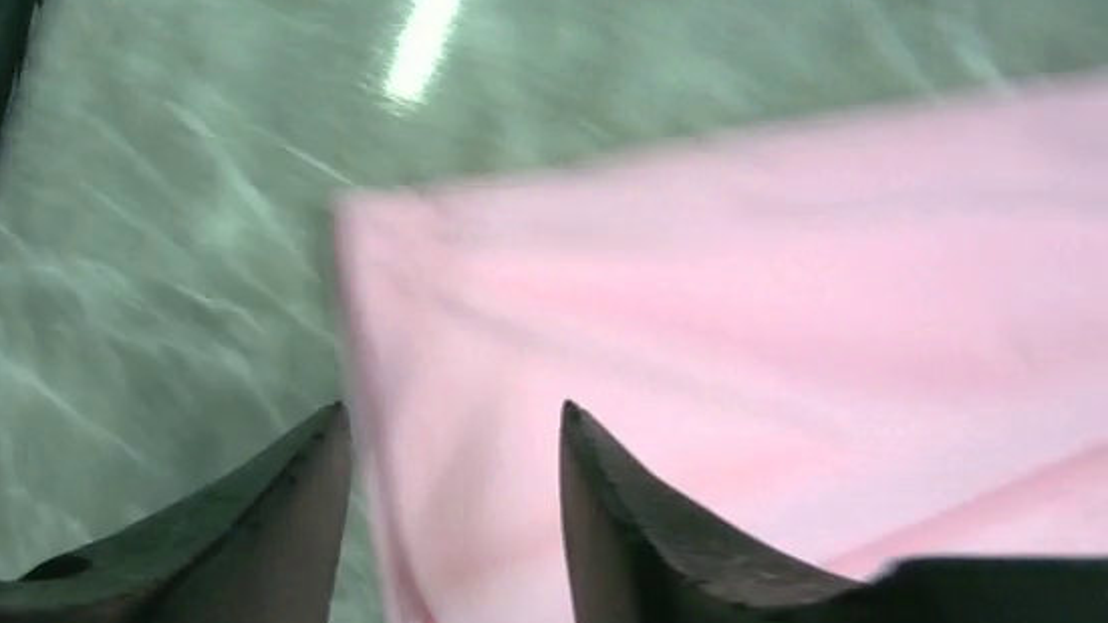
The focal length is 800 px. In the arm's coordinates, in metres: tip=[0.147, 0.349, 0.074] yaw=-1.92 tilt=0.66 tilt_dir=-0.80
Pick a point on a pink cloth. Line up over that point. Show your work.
Pink cloth: at (837, 325)
Where the gripper would land: (380, 327)
Error right in the image ≈ 0.151 m
Error up in the image ≈ -0.013 m
Image right, in the arm's axes = (cos(yaw), sin(yaw)) = (cos(-1.92), sin(-1.92)) = (-0.342, -0.940)
Image up, in the arm's axes = (-sin(yaw), cos(yaw)) = (0.940, -0.342)
Move = error right × image right + error up × image up = 0.151 × (-0.342, -0.940) + (-0.013) × (0.940, -0.342) = (-0.064, -0.137) m
Goal = tip + move = (0.147, 0.349) + (-0.064, -0.137) = (0.083, 0.212) m
Length of the move = √((-0.064)² + (-0.137)²) = 0.151 m
Already lined up (within 0.02 m)? 0.151 ≥ 0.02, so no
